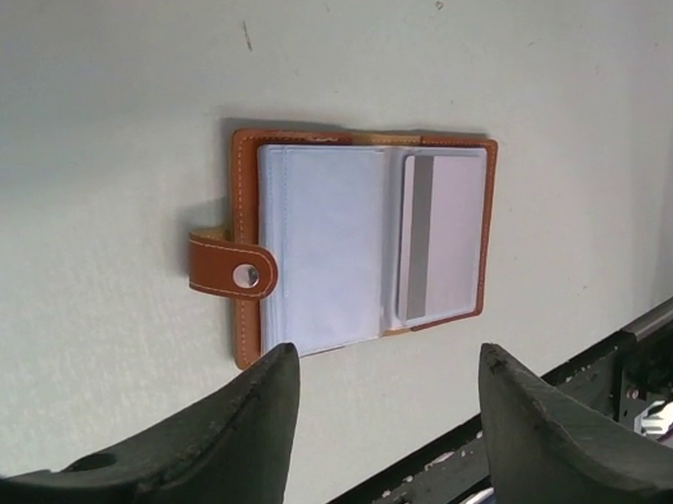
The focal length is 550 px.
est. length of the grey credit card at (x=444, y=178) ... 9 cm
